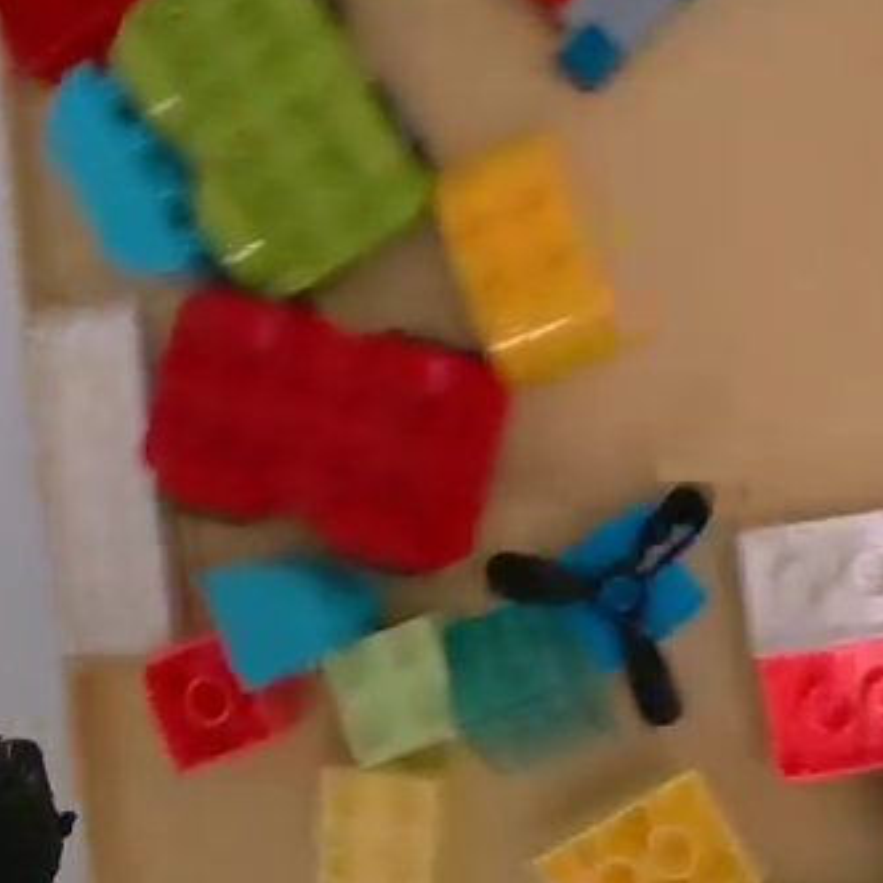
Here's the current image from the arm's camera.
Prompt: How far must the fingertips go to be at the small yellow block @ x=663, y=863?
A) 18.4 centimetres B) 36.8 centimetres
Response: A

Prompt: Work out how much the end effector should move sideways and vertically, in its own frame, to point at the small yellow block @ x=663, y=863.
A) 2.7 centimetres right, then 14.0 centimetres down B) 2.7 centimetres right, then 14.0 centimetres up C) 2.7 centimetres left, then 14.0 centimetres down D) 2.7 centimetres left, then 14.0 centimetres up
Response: A

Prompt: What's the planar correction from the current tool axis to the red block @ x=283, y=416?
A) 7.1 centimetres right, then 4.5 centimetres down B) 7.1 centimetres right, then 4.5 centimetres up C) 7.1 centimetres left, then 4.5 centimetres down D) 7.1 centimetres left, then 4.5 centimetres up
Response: C

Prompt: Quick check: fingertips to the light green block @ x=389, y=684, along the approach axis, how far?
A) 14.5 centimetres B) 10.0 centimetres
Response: A

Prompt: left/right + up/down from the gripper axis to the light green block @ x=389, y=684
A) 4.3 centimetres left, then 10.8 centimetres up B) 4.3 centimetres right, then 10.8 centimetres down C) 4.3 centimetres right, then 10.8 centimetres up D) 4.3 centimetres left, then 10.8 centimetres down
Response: D

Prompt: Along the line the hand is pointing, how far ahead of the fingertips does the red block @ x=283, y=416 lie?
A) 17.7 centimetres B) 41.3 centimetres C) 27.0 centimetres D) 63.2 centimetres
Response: A

